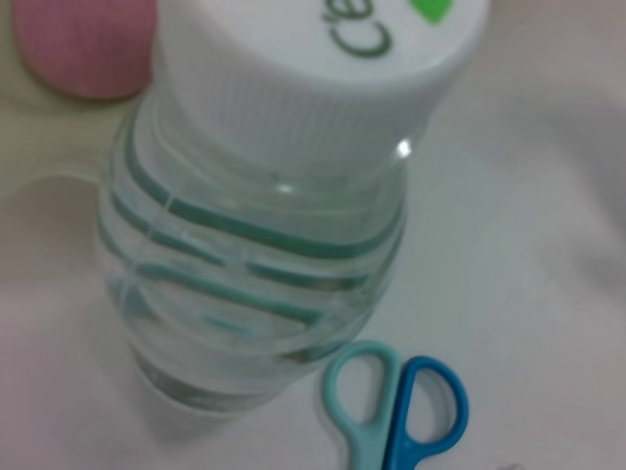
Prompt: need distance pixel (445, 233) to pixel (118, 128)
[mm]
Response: 140 millimetres

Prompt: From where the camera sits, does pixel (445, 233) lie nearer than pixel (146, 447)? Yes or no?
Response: no

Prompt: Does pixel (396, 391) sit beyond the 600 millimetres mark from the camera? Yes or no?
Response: no

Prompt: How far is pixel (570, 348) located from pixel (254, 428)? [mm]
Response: 134 millimetres

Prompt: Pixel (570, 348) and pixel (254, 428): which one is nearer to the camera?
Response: pixel (254, 428)

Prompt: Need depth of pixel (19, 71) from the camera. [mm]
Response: 241 millimetres

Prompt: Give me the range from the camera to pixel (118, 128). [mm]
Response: 234 millimetres

